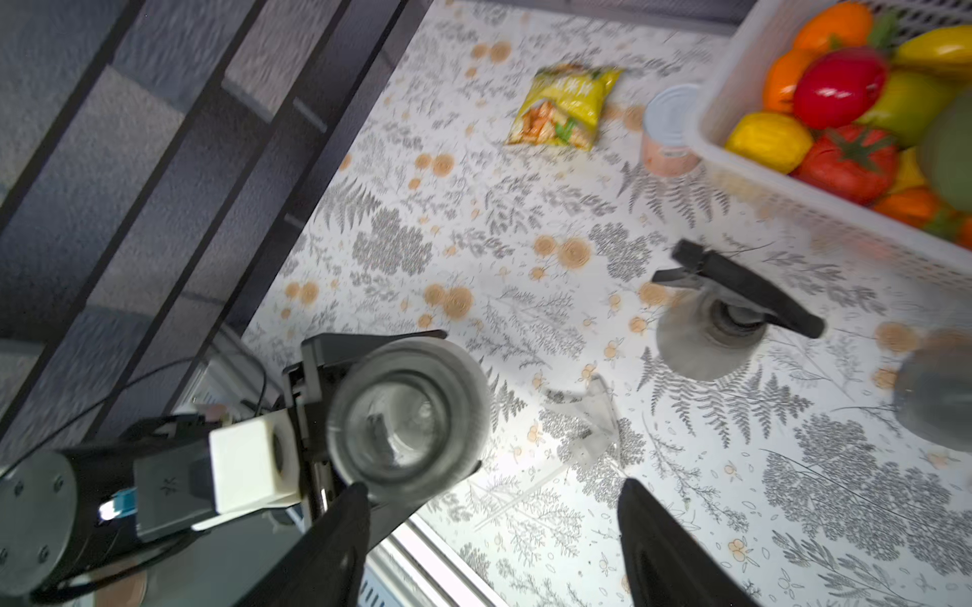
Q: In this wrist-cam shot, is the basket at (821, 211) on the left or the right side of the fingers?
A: right
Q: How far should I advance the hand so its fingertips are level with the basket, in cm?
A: 22.4 cm
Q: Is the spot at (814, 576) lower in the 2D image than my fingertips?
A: yes
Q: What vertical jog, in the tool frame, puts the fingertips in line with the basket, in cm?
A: 2.8 cm up
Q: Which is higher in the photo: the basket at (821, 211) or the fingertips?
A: the basket at (821, 211)
